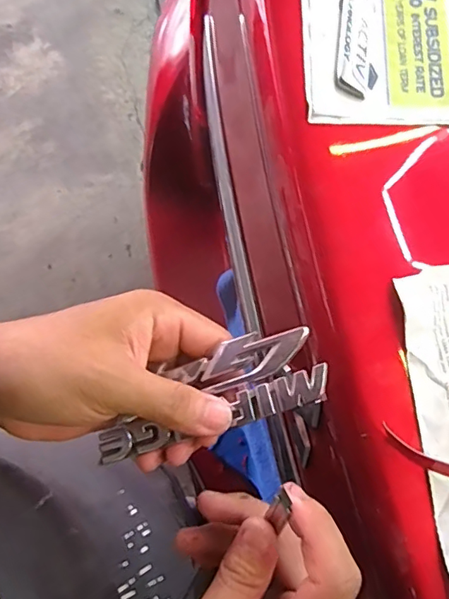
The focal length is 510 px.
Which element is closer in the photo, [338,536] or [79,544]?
[338,536]

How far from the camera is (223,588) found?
225mm

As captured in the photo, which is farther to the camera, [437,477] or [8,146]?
[8,146]

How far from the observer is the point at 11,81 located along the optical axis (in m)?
1.717

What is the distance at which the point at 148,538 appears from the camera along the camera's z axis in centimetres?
36.4

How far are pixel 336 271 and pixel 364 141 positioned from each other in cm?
9.3

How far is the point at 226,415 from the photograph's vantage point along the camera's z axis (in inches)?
9.82

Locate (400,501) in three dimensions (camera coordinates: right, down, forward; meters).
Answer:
(0.103, 0.119, 0.282)

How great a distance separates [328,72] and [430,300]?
0.580 feet

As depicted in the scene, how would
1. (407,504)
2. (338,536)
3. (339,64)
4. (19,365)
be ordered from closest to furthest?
(338,536) → (19,365) → (407,504) → (339,64)

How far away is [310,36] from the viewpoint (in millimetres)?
370

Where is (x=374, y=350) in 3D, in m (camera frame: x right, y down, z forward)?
(0.094, 0.032, 0.303)

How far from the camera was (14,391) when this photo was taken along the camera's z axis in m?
0.242

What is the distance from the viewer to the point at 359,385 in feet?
0.993

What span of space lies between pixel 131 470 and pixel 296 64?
33.3cm

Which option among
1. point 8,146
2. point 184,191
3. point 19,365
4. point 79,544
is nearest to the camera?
point 19,365

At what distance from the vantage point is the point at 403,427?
0.289 meters

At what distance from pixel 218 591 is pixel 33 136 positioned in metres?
1.686

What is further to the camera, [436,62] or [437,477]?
[436,62]

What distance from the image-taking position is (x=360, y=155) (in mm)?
338

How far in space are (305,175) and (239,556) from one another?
0.238 meters

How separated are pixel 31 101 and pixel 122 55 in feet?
1.134

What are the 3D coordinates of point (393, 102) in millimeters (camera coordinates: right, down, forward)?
(119, -136, 350)
